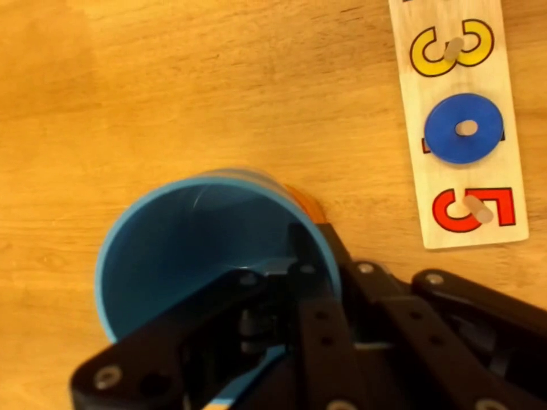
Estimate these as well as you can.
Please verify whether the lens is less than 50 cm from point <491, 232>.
Yes.
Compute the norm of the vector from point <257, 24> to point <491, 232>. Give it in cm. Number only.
19.1
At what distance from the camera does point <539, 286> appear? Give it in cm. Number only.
24.9
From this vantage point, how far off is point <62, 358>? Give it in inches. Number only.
14.6
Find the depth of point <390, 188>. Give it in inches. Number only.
10.4
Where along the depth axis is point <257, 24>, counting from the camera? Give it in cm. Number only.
27.5
